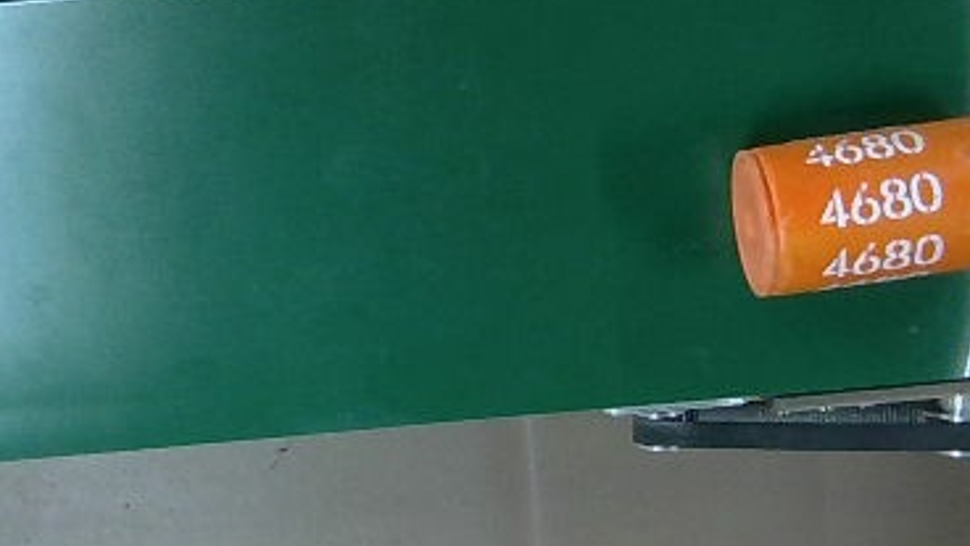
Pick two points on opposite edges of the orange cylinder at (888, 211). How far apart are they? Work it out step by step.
Real size ≈ 4.4 cm
Opposite edges: (876, 131), (899, 277)
Apparent size = √((899 − 876)² + (277 − 131)²) = 148 px
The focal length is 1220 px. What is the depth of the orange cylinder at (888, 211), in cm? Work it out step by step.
Depth = focal length × real size ÷ apparent size = 1220 × 4.4 ÷ 148 = 36.3 cm
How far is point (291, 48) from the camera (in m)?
0.380
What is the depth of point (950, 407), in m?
0.417
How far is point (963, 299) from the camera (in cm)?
40.3
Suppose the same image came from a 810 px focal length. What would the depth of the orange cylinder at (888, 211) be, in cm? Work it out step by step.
Depth = focal length × real size ÷ apparent size = 810 × 4.4 ÷ 148 = 24.1 cm
